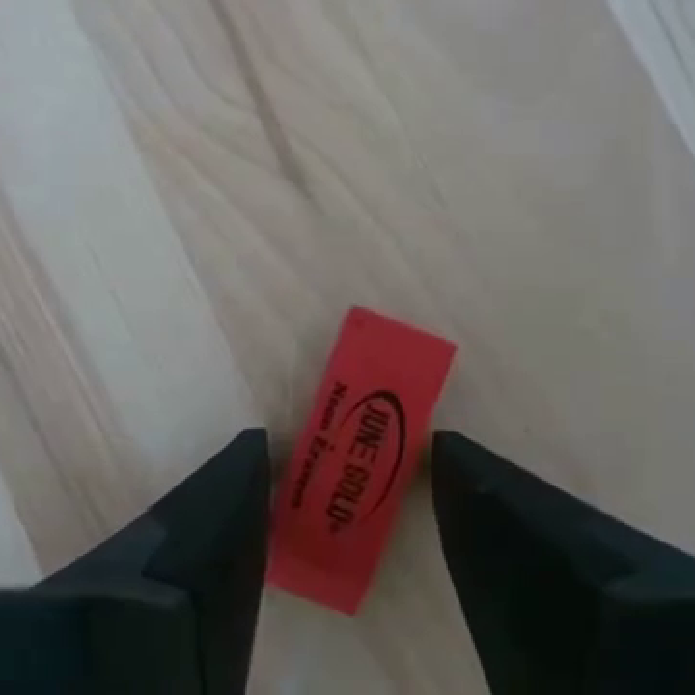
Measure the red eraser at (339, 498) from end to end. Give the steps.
True size ≈ 4.8 cm
Endpoints: (301, 598), (407, 324)
Size in pixels = sqrt((407 - 301)^2 + (598 - 324)^2) = 294 px
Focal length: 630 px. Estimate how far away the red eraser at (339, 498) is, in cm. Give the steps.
Distance = focal length * true size / size in pixels = 630 * 4.8 / 294 = 10.3 cm
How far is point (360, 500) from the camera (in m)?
0.101
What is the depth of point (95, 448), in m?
0.107
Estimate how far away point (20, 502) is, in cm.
10.7
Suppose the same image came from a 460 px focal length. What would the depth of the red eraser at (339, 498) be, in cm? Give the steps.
Distance = focal length * true size / size in pixels = 460 * 4.8 / 294 = 7.5 cm
